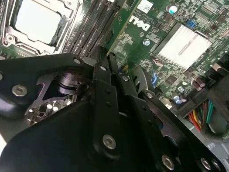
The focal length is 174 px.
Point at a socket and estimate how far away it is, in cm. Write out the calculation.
Location: (37, 17)
Edge pixels: (5, 6), (74, 25)
Size in the image = sqrt((74 - 5)**2 + (25 - 6)**2) = 72 px
Actual size ~ 7.7 cm
Distance = focal length * actual size / size in the image = 174 * 7.7 / 72 = 18.6 cm
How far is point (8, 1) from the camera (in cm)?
18.2
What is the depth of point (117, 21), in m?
0.182
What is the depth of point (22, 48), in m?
0.210
